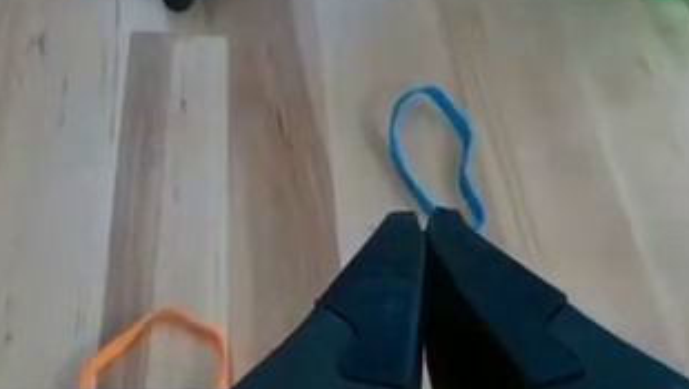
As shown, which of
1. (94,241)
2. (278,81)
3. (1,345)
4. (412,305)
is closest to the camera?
(412,305)

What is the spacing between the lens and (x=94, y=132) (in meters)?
0.298

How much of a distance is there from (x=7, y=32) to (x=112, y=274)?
0.414ft

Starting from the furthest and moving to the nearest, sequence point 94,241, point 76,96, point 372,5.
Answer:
point 372,5 → point 76,96 → point 94,241

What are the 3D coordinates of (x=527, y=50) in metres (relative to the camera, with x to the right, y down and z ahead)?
(0.096, -0.075, 0.368)

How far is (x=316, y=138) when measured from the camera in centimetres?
31.6

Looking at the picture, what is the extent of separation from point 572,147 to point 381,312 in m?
0.290

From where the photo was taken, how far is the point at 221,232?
0.287 meters

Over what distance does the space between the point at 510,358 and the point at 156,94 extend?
271mm

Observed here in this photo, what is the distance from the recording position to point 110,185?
287 millimetres

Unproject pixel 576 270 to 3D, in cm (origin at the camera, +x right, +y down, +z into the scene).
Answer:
(9.9, 3.1, 30.8)

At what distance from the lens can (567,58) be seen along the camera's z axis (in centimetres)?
37.0

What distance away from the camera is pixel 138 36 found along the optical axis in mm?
326

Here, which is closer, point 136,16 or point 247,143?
point 247,143

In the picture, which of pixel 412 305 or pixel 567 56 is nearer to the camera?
pixel 412 305

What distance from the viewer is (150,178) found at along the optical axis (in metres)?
0.292

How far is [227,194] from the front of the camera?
295mm

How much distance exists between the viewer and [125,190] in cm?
28.8

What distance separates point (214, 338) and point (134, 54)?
13.5cm

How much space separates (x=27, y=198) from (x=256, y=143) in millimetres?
92

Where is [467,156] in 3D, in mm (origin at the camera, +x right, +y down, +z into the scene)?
(55, -17, 323)

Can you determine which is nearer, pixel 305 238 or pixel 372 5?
pixel 305 238

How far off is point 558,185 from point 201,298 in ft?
0.546
